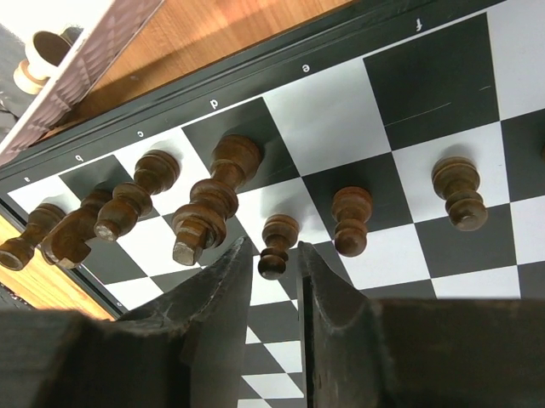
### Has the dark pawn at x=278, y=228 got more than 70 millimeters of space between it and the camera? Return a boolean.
True

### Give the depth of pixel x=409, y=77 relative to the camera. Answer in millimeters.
113

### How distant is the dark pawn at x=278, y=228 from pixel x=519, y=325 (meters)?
0.121

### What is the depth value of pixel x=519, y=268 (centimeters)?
15.1

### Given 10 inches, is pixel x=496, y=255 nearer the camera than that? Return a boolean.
True

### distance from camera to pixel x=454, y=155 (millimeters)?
126

